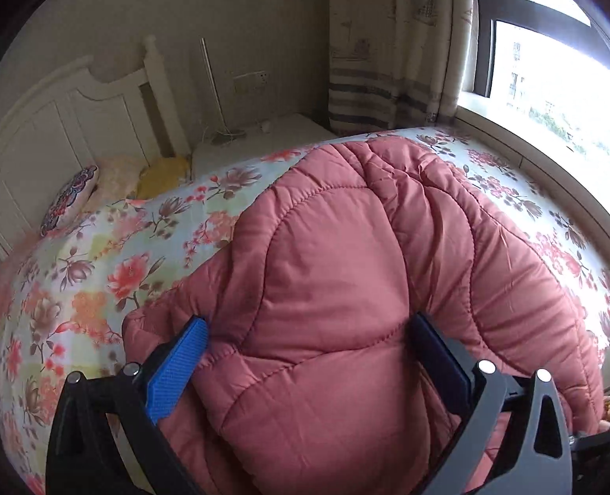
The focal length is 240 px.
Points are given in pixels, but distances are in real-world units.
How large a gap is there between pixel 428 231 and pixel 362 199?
0.040 meters

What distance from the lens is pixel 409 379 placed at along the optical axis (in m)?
0.081

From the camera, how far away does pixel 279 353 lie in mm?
90

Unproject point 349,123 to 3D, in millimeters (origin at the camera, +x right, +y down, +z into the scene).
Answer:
(160, -452, 790)

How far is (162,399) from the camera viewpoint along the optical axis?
59 mm

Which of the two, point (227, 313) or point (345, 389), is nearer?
point (345, 389)

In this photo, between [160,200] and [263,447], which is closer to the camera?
[263,447]

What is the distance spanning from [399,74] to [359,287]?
2.433ft

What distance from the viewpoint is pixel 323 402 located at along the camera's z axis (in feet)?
0.245

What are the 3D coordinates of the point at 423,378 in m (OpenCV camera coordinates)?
(0.049, 0.054, 0.081)

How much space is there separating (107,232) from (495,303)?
1.532ft

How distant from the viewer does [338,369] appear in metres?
0.084

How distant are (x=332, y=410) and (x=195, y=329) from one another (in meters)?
0.065

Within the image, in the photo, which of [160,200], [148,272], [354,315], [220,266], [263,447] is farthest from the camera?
[160,200]

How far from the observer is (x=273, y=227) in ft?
0.388

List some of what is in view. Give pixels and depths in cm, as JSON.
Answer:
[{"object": "curtain", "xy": [387, 59], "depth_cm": 55.9}, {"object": "pink quilted jacket", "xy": [340, 291], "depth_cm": 10.0}, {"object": "floral sheet", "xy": [112, 267], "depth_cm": 26.3}]

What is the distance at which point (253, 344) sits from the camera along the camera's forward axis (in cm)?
9.3

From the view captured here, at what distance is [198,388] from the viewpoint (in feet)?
0.274
